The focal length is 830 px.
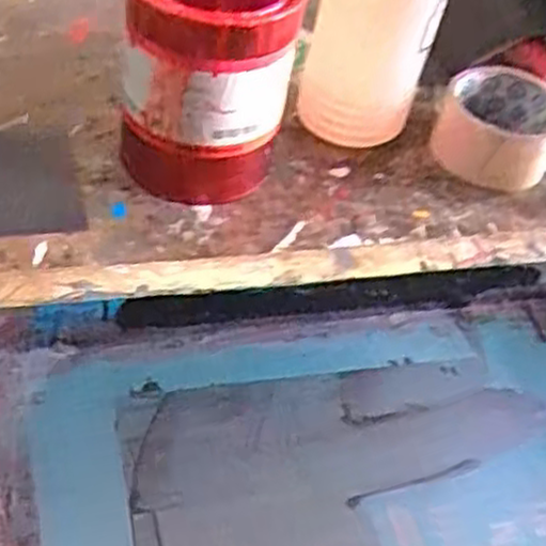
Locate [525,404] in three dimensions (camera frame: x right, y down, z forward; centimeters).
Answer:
(14.2, 7.6, 49.2)

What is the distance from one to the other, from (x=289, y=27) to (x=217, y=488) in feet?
0.901

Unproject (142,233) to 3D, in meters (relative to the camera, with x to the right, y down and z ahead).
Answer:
(-0.087, -0.026, 0.550)

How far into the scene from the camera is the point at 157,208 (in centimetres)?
55.9

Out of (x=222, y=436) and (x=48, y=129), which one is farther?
(x=48, y=129)

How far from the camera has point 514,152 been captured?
2.015ft

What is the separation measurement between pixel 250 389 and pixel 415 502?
107 mm

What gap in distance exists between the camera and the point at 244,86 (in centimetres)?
51.4

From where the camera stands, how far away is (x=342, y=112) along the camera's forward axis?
643 millimetres

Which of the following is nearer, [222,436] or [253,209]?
[222,436]

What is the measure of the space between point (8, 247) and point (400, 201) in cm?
27.9

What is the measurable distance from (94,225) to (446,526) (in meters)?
0.286

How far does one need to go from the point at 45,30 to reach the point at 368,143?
28.9 cm

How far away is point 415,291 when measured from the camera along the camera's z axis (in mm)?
516

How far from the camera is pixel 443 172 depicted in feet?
2.093

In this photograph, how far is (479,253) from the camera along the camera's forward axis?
526 mm

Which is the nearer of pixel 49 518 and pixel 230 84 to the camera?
pixel 49 518

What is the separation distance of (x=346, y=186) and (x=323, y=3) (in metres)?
0.136

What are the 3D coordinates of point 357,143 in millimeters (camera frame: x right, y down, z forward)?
(62, -97, 648)

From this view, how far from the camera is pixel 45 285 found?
0.450 metres

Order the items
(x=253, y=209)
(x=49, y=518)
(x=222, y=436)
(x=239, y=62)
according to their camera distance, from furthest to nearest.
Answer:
(x=253, y=209), (x=239, y=62), (x=222, y=436), (x=49, y=518)

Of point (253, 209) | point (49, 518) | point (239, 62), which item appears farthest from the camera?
point (253, 209)

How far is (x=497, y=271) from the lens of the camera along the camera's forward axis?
0.532m
